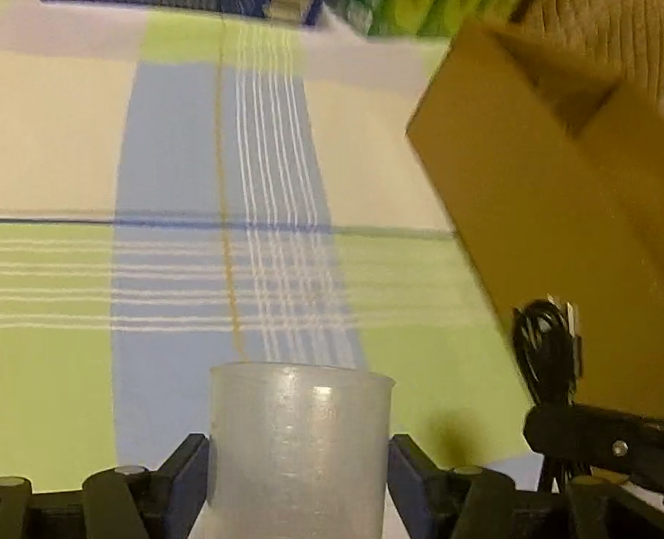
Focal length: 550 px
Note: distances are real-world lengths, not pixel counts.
### How far do you reckon the spot at (116, 295) is from the spot at (634, 456)? Reply in plain English.
26.4 centimetres

### Camera-to-spot at (508, 140) range? Reply in plain English.
About 35.8 centimetres.

### Let me know the depth of the spot at (116, 295). Reply in plain English.
It's 29.1 centimetres away.

### How far away from the viewer does the spot at (634, 456) sit? Reply in plain English.
Approximately 15.6 centimetres.

### When you look at this photo, can you tell me which of the two, the spot at (341, 215) or the spot at (644, 116), is positioned farther away from the camera that took it? Reply in plain English.
The more distant is the spot at (644, 116).

### Is the separation between the spot at (626, 382) and the camera under 20 centimetres? (Y/N)
N

### What depth would a depth sensor at the camera report for the spot at (18, 460)? Reply in plain English.
That's 21.8 centimetres.

### Please determine how far apart the spot at (626, 382) and the spot at (644, 116) are. Reply in plain English.
Just about 31.2 centimetres.

